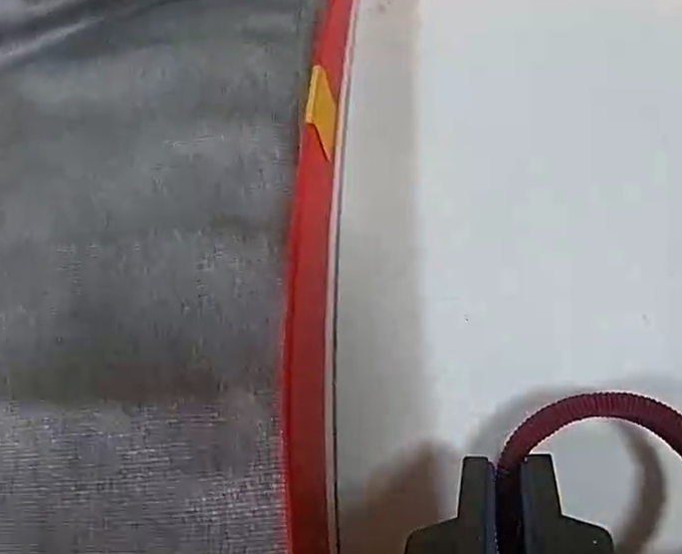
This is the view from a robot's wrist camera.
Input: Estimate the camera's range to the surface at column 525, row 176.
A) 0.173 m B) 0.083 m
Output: A)
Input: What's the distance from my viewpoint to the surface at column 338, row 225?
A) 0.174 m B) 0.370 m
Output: A)
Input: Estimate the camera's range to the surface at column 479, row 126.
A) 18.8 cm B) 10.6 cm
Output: A)
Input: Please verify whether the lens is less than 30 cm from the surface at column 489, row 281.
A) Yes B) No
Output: A)
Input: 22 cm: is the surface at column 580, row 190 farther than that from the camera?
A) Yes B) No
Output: B)
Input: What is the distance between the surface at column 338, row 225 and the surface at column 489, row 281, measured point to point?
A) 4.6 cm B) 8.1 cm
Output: A)
